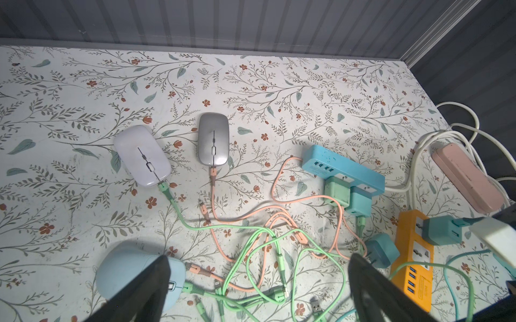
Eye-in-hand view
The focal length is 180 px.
[request] Which vertical way does the arm shift, in its camera's picture, to aim straight at the light blue mouse seen at column 123, row 267?
[reply] down
[request] In the photo, does the orange strip seen at column 413, row 251 appear to the left of the hand?
[reply] No.
[request] Am I, at my fingertips, closer than 20 cm to the blue power strip seen at column 343, row 170?
[reply] No.
[request] Give the straight-line distance between the grey mouse seen at column 214, row 139 and the tool tip. Report lengths in cm. No need to be exact. Number only.
[reply] 26
[request] i need the depth for the light blue mouse seen at column 123, row 267
Report lengths in cm. No need to be exact. Number only.
[reply] 22
[request] Before grasping the white mouse seen at column 142, row 160, does the gripper need to go left?
[reply] Yes.
